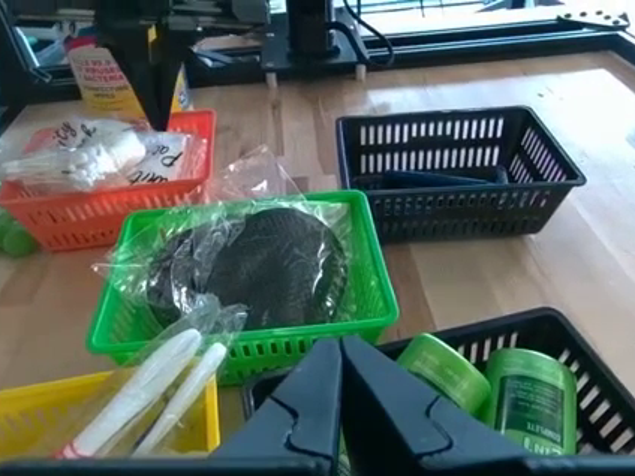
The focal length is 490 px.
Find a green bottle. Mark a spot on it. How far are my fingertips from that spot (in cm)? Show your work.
Where the fingertips would meet: pixel (345, 352), depth ≈ 10.9 cm
Green bottle: pixel (530, 409), depth ≈ 19.5 cm
Ahead = object depth - fingertip depth = 19.5 - 10.9 = 8.6 cm
Right of the fingertips ≈ 8.4 cm
Down from the fingertips ≈ 3.8 cm
Total distance = sqrt(ahead^2 + right^2 + down^2) = sqrt(8.6^2 + 8.4^2 + 3.8^2) = 12.6 cm
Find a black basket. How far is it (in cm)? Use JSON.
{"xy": [460, 142], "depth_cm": 39.9}
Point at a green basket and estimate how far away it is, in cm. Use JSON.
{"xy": [267, 349], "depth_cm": 24.1}
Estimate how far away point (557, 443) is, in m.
0.185
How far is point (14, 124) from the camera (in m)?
0.556
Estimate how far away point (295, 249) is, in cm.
27.7
